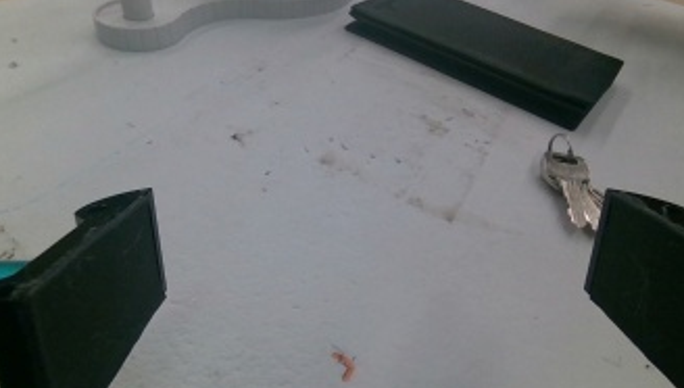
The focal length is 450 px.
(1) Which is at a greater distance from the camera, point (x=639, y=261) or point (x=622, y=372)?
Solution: I'd go with point (x=622, y=372).
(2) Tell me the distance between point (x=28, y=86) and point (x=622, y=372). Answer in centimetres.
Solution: 32.7 cm
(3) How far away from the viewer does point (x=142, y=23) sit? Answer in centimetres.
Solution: It's about 30.1 cm away.
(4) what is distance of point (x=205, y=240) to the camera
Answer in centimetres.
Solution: Approximately 19.1 cm.
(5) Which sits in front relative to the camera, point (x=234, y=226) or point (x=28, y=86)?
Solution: Point (x=234, y=226) is closest.
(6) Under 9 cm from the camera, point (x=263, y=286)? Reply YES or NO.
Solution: NO
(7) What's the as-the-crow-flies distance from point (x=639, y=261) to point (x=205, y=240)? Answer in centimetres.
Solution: Around 15.6 cm.
